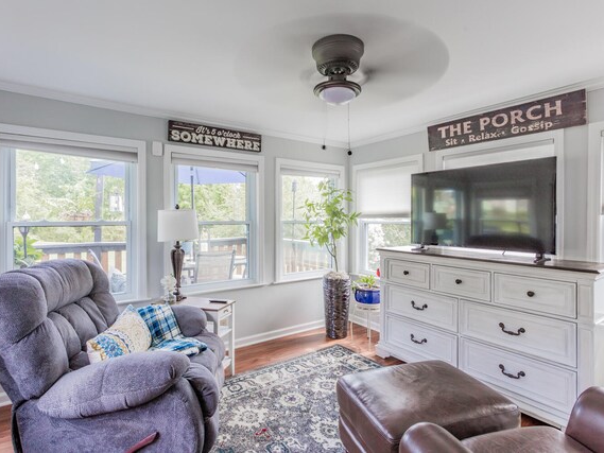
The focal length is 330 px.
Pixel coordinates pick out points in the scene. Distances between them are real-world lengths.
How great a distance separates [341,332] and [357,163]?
2.05 meters

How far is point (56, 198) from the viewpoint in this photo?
2701mm

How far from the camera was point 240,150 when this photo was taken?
350 centimetres

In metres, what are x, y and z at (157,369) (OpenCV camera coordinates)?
(-0.62, 0.62, 1.44)

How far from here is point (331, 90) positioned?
6.73ft

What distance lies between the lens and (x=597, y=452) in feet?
4.16

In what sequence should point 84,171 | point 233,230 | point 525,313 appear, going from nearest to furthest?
point 525,313 < point 84,171 < point 233,230

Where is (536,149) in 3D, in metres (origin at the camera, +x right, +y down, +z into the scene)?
(1.89, -0.63, 2.71)

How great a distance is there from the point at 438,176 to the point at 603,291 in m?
1.39

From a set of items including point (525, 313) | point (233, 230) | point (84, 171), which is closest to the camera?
point (525, 313)

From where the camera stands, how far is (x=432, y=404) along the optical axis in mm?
1556

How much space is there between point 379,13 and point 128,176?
8.05ft

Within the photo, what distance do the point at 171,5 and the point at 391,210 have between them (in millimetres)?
2933

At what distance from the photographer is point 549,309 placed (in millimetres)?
2135

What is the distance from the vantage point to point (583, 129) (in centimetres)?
242

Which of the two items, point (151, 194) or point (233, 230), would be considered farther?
point (233, 230)

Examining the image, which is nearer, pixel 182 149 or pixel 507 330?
pixel 507 330

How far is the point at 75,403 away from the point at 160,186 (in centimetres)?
203

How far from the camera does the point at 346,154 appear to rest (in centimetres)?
434

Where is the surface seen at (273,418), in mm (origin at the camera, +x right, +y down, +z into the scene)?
(-190, 1273, 2214)

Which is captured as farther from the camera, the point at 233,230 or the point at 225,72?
the point at 233,230

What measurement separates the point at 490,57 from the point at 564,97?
0.90m

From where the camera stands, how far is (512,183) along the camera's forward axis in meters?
2.47
